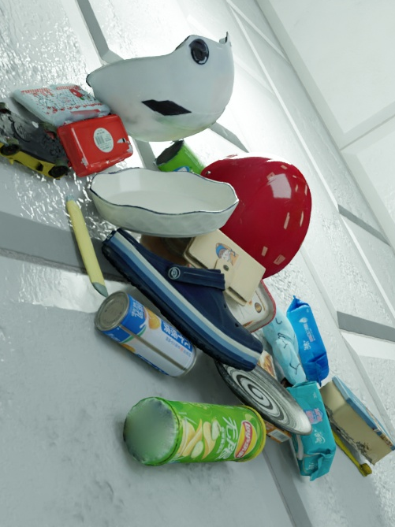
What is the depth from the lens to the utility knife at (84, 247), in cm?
91.4
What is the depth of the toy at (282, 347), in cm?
126.0
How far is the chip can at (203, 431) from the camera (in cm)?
83.9
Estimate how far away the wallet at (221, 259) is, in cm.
100.6
